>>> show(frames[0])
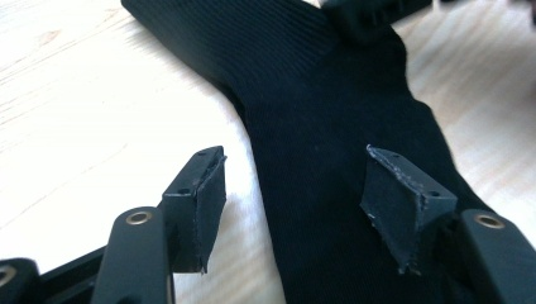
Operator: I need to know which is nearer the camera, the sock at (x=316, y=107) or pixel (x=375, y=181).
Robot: Pixel (x=375, y=181)
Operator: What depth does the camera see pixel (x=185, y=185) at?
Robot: 0.069m
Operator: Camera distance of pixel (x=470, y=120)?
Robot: 0.135m
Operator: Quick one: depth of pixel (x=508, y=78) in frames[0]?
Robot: 0.150m
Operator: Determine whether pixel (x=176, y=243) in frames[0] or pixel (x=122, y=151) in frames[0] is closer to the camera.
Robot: Pixel (x=176, y=243) in frames[0]
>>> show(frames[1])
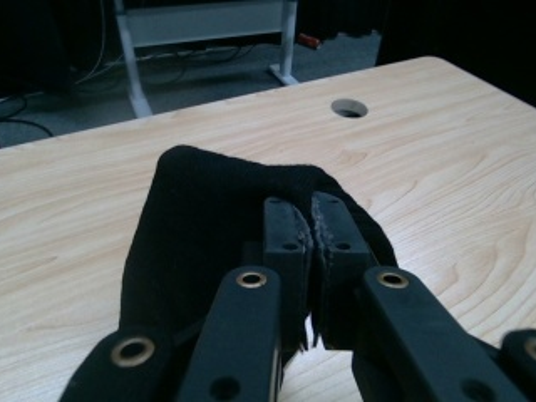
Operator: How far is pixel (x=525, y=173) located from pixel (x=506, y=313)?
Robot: 0.204m
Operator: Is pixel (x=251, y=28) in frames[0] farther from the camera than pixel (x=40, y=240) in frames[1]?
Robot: No
